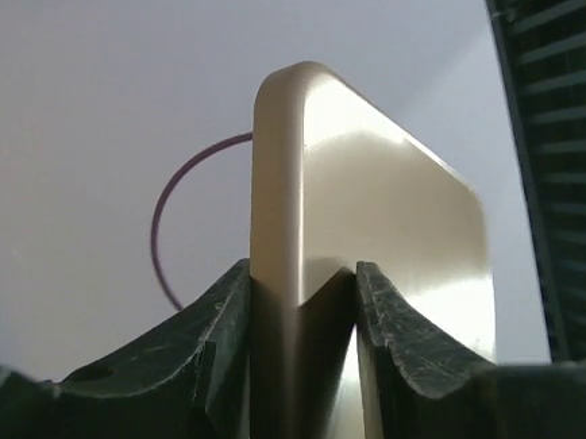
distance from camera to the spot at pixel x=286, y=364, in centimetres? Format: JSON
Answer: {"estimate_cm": 12.4}
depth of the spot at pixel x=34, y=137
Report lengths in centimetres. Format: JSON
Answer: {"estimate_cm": 78.5}
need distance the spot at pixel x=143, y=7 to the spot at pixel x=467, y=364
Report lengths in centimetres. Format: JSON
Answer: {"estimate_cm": 84.4}
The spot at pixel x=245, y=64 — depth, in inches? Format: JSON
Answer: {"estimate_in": 33.1}
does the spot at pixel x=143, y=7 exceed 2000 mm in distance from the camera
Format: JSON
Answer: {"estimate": false}
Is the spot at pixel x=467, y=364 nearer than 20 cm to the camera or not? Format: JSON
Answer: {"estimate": true}
